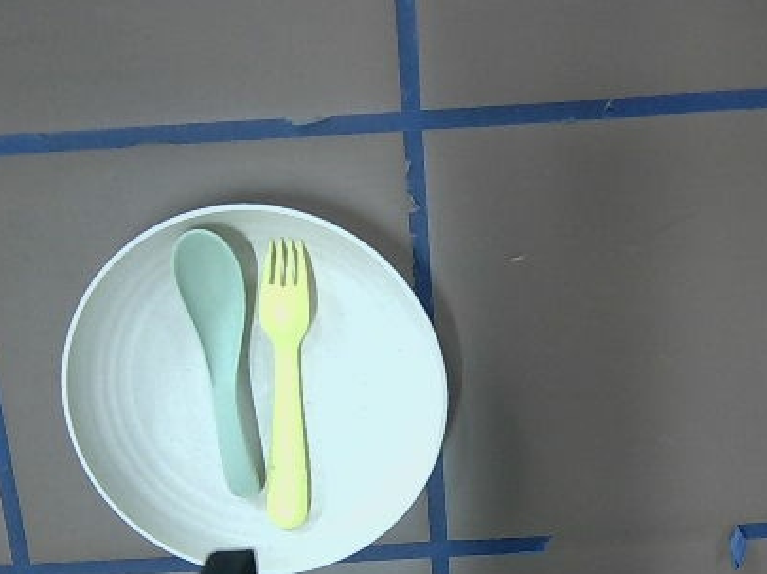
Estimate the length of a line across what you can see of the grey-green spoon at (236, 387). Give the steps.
Actual span ≈ 14.1 cm
Edge pixels: (197, 230), (260, 484)
Span in the image = sqrt((260 - 197)^2 + (484 - 230)^2) = 262 px
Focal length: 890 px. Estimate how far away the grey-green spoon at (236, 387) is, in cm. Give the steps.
Depth = focal length * actual span / span in the image = 890 * 14.1 / 262 = 47.9 cm
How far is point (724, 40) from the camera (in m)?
0.442
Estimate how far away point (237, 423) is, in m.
0.471
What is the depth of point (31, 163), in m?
0.455
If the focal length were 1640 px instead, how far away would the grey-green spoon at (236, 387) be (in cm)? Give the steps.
Depth = focal length * actual span / span in the image = 1640 * 14.1 / 262 = 88.3 cm
